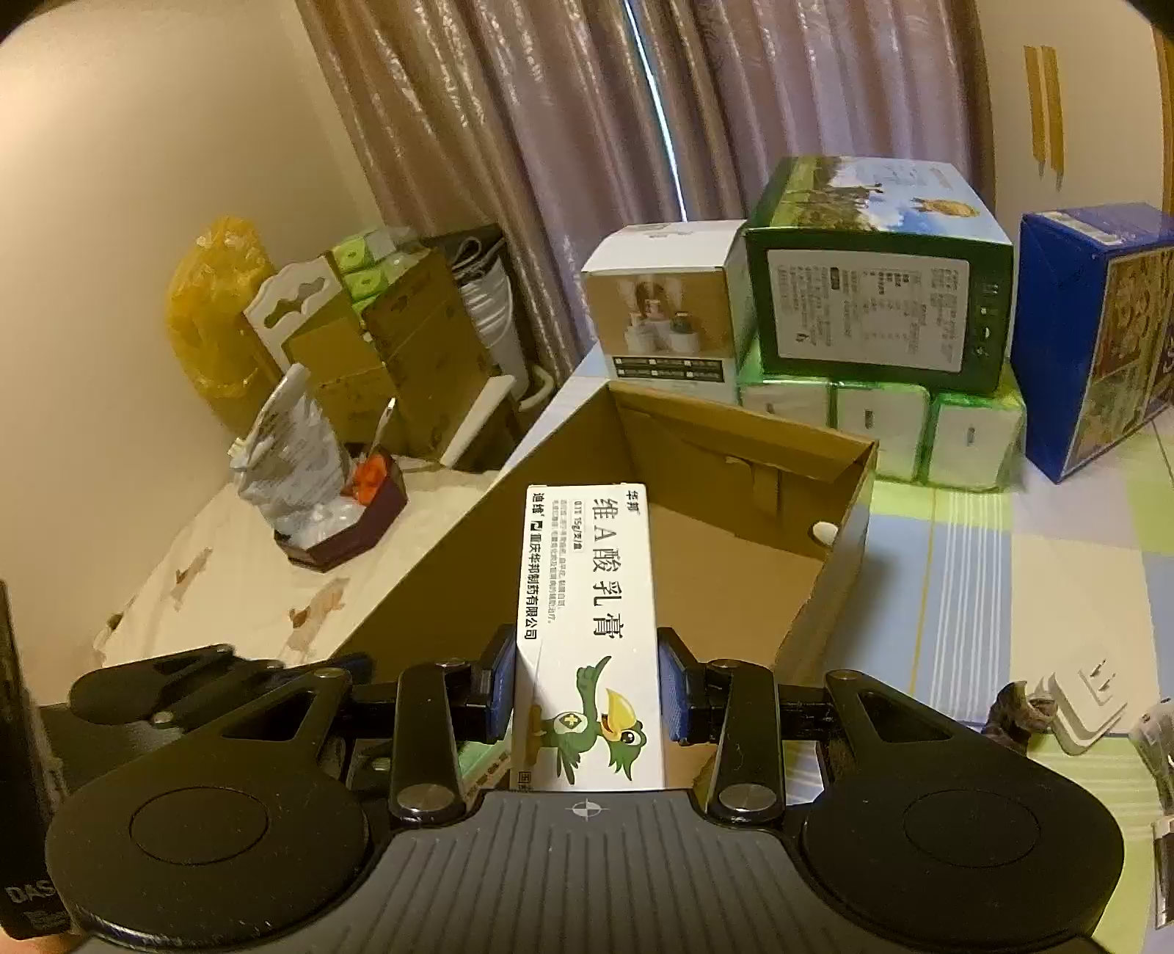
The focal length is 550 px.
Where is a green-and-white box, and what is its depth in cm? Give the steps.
Location: (585, 674)
Opposite edges: (516, 637), (655, 637)
Size in the image = 655 − 516 = 139 px
Actual size ≈ 3.4 cm
Depth = focal length × actual size / size in the image = 550 × 3.4 / 139 = 13.5 cm
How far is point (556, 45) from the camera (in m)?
1.043
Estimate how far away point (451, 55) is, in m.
1.103
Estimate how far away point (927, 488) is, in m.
0.416
